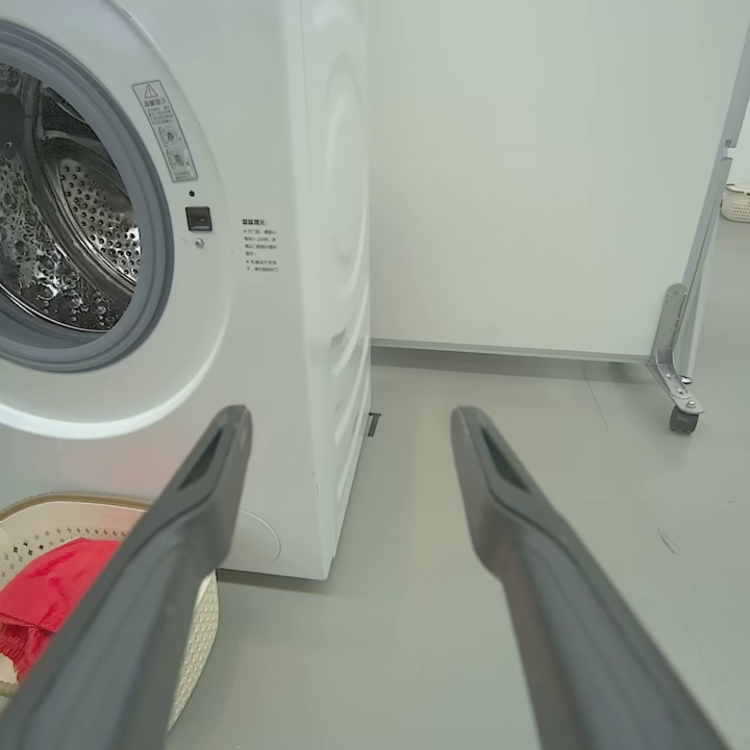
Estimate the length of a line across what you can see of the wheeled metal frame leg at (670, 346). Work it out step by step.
True size: about 26.3 cm
Endpoints: (664, 296), (681, 433)
Size in pixels = sqrt((681 - 664)^2 + (433 - 296)^2) = 138 px
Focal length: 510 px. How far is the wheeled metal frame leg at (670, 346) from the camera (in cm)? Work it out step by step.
Depth = focal length * true size / size in pixels = 510 * 26.3 / 138 = 97.2 cm
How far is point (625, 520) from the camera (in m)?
0.726
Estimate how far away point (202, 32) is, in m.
0.368
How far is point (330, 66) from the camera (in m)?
0.495
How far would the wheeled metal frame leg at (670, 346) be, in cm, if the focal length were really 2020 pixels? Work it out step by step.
Depth = focal length * true size / size in pixels = 2020 * 26.3 / 138 = 385.0 cm
